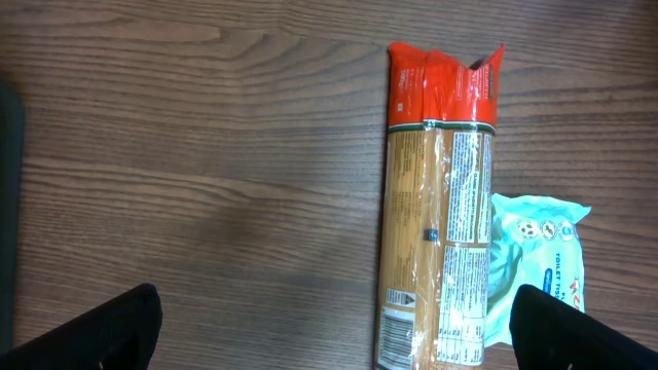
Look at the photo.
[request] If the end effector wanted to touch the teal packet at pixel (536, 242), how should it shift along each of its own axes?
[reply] 150 mm right, then 71 mm down, then 129 mm forward
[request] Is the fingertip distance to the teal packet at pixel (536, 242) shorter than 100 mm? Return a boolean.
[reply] false
